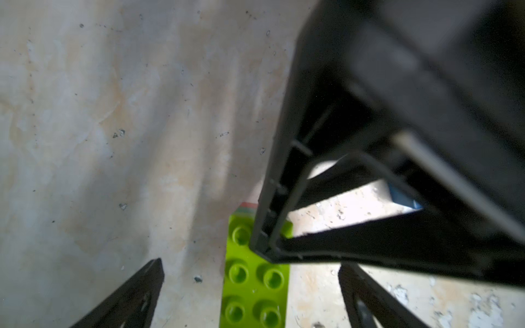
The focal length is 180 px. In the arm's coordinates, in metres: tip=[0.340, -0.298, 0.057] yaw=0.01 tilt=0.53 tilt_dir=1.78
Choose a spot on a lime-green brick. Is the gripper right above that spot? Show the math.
Lime-green brick: pixel (253, 297)
Spot straight below the gripper: (260, 239)
Gap right in the image ≈ 0.000 m
Gap up in the image ≈ -0.011 m
Image right, in the arm's axes = (cos(yaw), sin(yaw)) = (cos(0.01), sin(0.01)) = (1.000, 0.010)
Image up, in the arm's axes = (-sin(yaw), cos(yaw)) = (-0.010, 1.000)
Move = gap right · image right + gap up · image up = 0.000 · (1.000, 0.010) + (-0.011) · (-0.010, 1.000) = (0.000, -0.011) m
New position = tip + move = (0.340, -0.298) + (0.000, -0.011) = (0.340, -0.309) m
Length of the move = √(0.000² + (-0.011)²) = 0.011 m
Lined up (within 0.02 m)? 0.011 < 0.02, so yes
